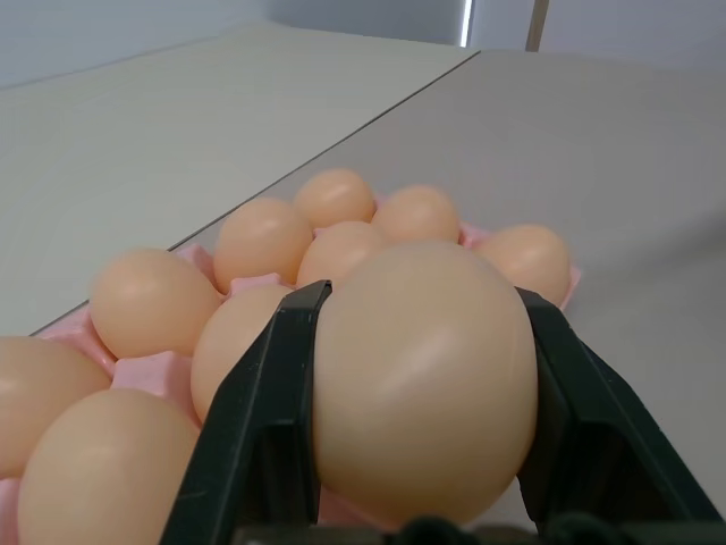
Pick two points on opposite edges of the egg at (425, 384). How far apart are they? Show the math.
Actual size: about 3.3 cm
Endpoints: (314, 384), (537, 384)
Size in pixels = 537 - 314 = 223 px
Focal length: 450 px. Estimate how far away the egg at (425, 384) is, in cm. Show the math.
Distance = focal length * actual size / size in pixels = 450 * 3.3 / 223 = 6.7 cm
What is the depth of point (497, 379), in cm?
6.2
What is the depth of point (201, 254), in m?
0.175
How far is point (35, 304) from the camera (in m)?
0.201
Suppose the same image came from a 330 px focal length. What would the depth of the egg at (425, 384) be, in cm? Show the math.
Distance = focal length * actual size / size in pixels = 330 * 3.3 / 223 = 4.9 cm
